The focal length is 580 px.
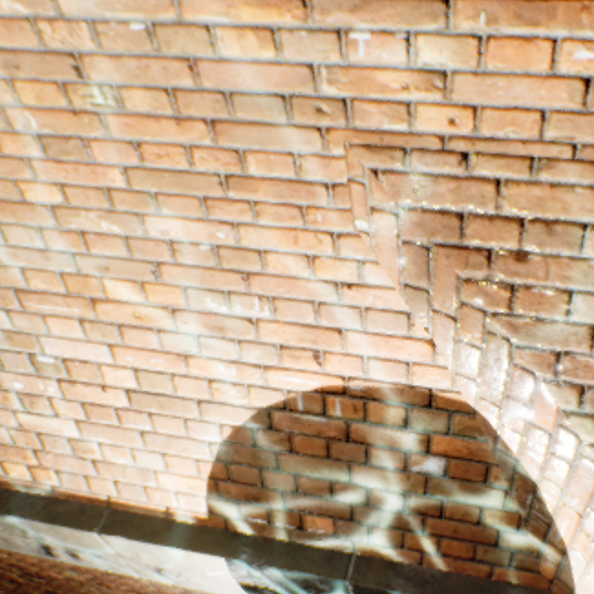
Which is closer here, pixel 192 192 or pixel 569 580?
pixel 192 192

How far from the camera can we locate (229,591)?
2978 millimetres

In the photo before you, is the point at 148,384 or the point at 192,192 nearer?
the point at 192,192

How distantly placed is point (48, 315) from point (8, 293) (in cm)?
15

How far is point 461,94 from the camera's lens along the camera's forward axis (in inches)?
55.0

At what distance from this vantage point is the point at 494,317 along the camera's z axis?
5.29 ft

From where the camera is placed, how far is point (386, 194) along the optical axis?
1589mm

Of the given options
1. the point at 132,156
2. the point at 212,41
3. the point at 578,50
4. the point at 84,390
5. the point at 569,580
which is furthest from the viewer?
the point at 84,390

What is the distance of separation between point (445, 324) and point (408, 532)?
1.10 metres

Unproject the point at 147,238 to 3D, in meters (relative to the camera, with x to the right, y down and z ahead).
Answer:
(-0.46, -0.16, 2.01)

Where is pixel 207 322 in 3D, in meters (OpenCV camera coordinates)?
(-0.30, 0.11, 2.13)

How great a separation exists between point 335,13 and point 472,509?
1.75m

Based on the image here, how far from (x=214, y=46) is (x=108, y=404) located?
1568 mm

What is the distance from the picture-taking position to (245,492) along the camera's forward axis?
257cm

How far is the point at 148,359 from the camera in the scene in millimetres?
2335

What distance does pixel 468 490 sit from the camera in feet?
6.96

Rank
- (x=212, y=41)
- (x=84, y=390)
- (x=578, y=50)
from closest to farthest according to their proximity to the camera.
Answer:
(x=578, y=50)
(x=212, y=41)
(x=84, y=390)

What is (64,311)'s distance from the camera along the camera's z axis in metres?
2.34

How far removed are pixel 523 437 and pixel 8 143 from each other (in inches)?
71.5

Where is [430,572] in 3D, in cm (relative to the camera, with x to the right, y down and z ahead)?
(59, 123, 240)

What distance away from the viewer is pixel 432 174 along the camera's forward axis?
1.52 metres

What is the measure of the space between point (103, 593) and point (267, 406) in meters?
4.55

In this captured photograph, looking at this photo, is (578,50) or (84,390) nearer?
(578,50)
